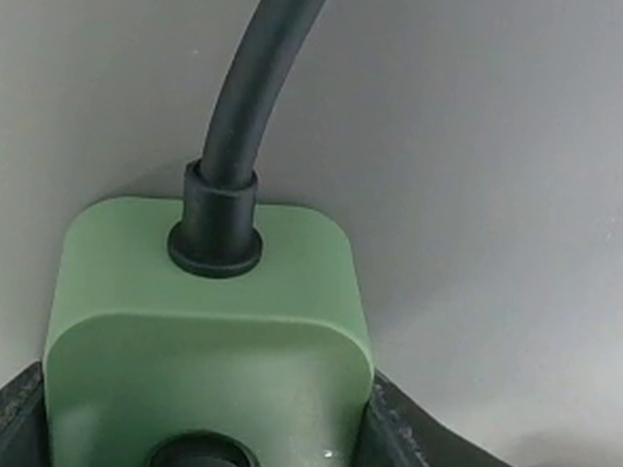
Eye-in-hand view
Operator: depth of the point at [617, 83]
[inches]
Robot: Roughly 5 in.
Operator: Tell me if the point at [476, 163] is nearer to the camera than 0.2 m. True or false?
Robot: True
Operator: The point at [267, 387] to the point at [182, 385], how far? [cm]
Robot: Around 1 cm.
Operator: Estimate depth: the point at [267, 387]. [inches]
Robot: Maybe 4 in.
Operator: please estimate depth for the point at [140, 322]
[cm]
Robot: Approximately 10 cm.
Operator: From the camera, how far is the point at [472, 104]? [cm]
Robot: I'd estimate 13 cm.
